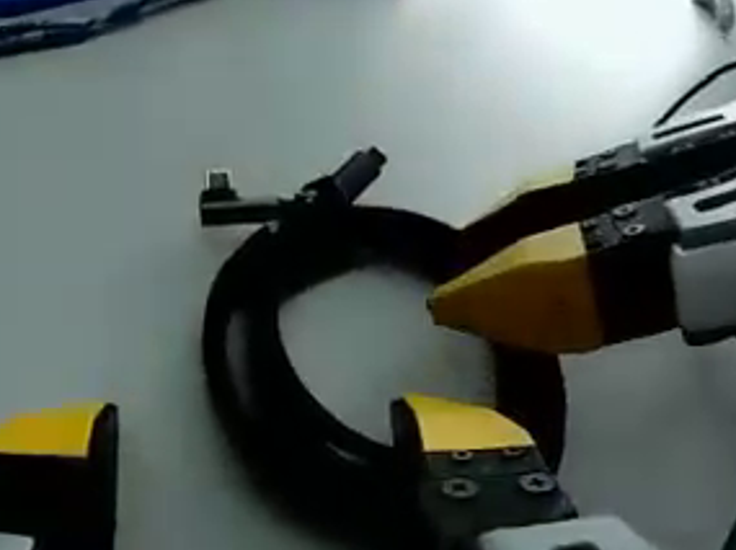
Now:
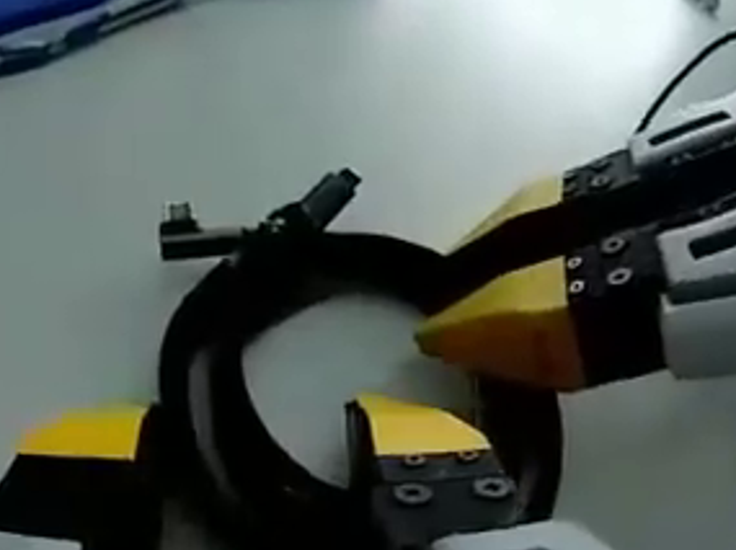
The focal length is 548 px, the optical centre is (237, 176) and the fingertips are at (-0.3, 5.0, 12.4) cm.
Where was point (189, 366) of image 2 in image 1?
[226, 327]
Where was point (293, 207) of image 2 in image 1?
[325, 181]
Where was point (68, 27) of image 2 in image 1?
[110, 6]
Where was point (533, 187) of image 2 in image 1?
[545, 170]
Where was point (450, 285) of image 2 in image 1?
[466, 255]
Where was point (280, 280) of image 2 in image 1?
[312, 249]
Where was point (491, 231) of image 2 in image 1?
[506, 206]
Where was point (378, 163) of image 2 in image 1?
[400, 146]
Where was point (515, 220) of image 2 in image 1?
[529, 195]
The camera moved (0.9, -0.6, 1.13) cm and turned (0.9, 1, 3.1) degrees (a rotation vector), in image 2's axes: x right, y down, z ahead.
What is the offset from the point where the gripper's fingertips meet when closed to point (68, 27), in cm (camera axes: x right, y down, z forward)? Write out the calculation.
Same point in image 1: (110, 6)
Lens distortion: too large to triangulate
Depth by eye ≈ 24.3 cm
Right of the camera ≈ -8.0 cm
Down from the camera ≈ -7.0 cm
Offset = (right, down, depth) - fingertips = (-8.0, -7.0, 24.3) - (-0.3, 5.0, 12.4) = (-7.7, -12.0, 11.9) cm
Between the fingers? no
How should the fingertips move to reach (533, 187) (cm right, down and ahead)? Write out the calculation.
Same point in image 1: (545, 170)
Lens distortion: too large to triangulate
Depth by eye ≈ 14.2 cm
Right of the camera ≈ 8.6 cm
Down from the camera ≈ 0.3 cm
Offset = (right, down, depth) - fingertips = (8.6, 0.3, 14.2) - (-0.3, 5.0, 12.4) = (8.9, -4.7, 1.8) cm
Between the fingers? no
